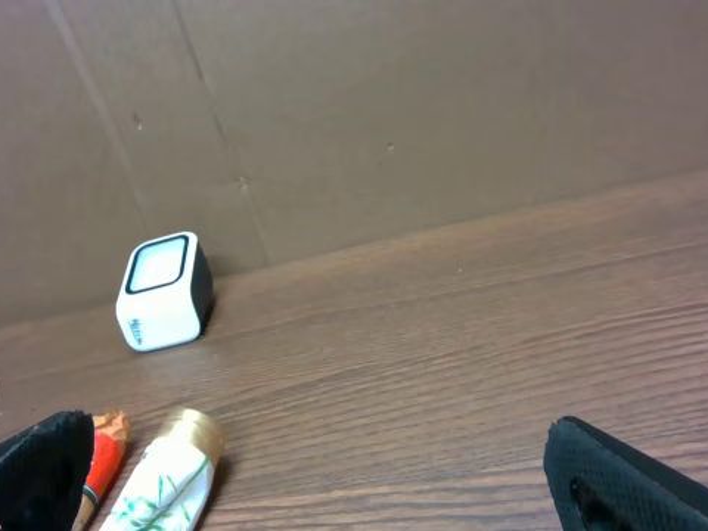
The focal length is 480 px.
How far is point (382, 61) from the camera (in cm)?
54.5
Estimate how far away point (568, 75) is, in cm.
53.7
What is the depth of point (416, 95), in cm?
55.8
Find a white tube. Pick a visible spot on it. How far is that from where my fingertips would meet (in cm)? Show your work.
Where the fingertips would meet: pixel (317, 439), depth ~ 9.5 cm
White tube: pixel (164, 496), depth ~ 28.5 cm
Forward = object depth - fingertip depth = 28.5 - 9.5 = 19.0 cm
Right of the fingertips ~ -9.2 cm
Down from the fingertips ~ 10.5 cm
Distance = sqrt(forward**2 + right**2 + down**2) = sqrt(19.0**2 + (-9.2)**2 + 10.5**2) = 23.6 cm
